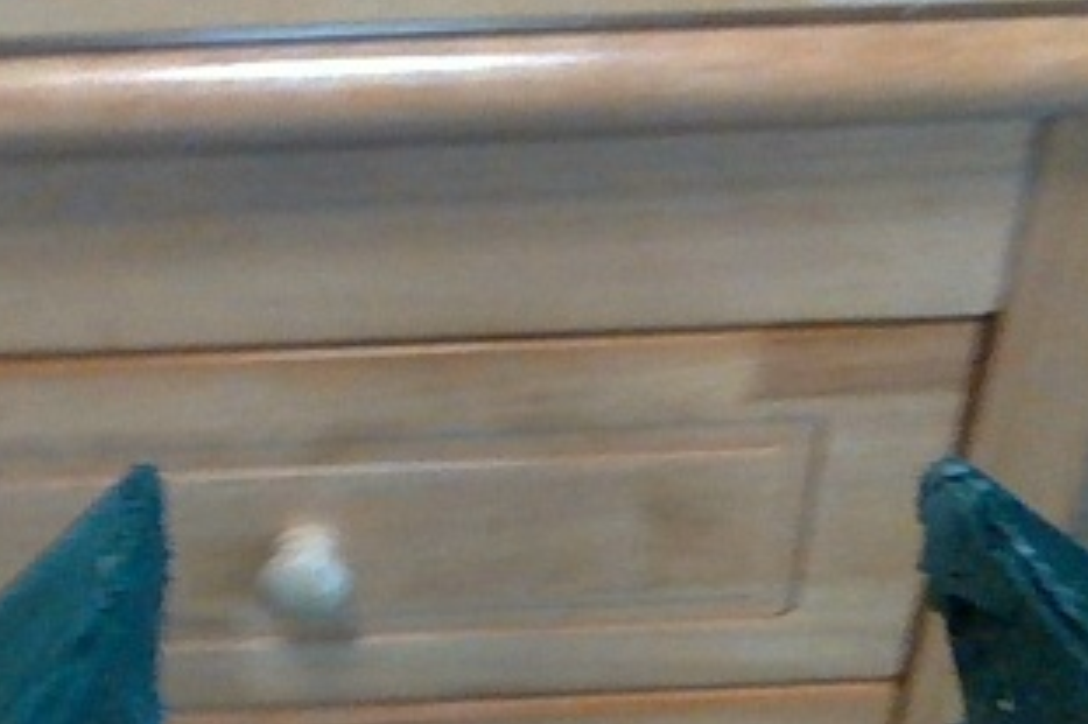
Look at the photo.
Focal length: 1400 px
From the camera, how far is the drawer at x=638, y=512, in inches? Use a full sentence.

The z-distance from the camera to the drawer at x=638, y=512 is 15.7 in.

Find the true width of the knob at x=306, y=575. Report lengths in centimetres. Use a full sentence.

For the knob at x=306, y=575, the width is 2.5 cm.

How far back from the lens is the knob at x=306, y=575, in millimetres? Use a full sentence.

Measured from the camera, the knob at x=306, y=575 is 391 mm away.

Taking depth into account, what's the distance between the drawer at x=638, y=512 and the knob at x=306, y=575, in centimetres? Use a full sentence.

The knob at x=306, y=575 lies at a distance from the drawer at x=638, y=512 of about 9.6 cm.

